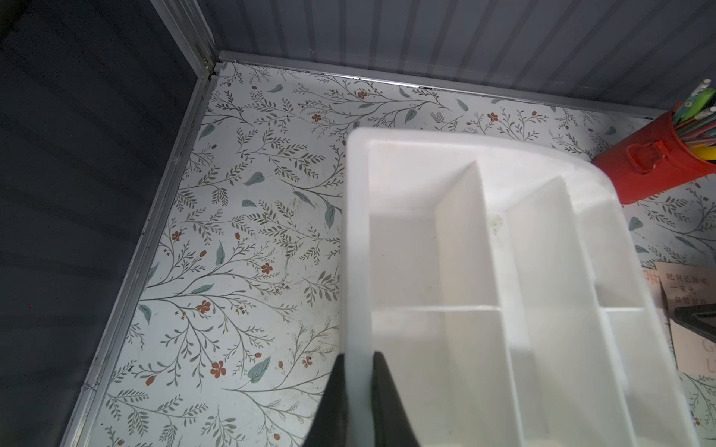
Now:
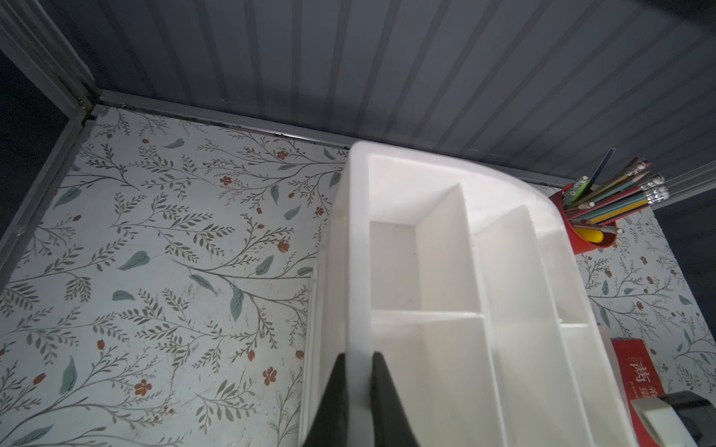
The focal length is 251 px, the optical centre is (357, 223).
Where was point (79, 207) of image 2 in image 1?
[215, 139]
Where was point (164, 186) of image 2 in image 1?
[270, 122]
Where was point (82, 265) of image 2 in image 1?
[220, 180]
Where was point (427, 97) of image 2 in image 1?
[510, 21]
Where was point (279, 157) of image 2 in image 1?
[359, 96]
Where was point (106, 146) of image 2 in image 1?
[228, 93]
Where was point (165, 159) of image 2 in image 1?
[270, 101]
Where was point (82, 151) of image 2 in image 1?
[213, 97]
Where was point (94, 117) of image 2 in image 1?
[216, 73]
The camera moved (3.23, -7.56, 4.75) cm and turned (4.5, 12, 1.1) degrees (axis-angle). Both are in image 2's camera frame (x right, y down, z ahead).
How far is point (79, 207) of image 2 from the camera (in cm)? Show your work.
Same point in image 1: (215, 139)
Lens distortion: small
With the camera's turn undone = (215, 139) rotated by (-4.5, -12, -1.1) degrees = (138, 153)
Parallax in x = 138 - 79 = 59 px
Pixels from centre = 138 - 357 = -219 px
Depth = (focal length * move right - pixels from centre * move ahead) / parallax = (251 * 3.23 - (-219) * 4.75) / 59 = (810.73 - (-1040.25)) / 59 = 1850.98 / 59 = 31.4 cm
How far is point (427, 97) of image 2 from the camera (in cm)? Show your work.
Same point in image 1: (510, 21)
Lens distortion: small, but non-square pixels can throw off triangulation
Estimated depth ~ 40.7 cm
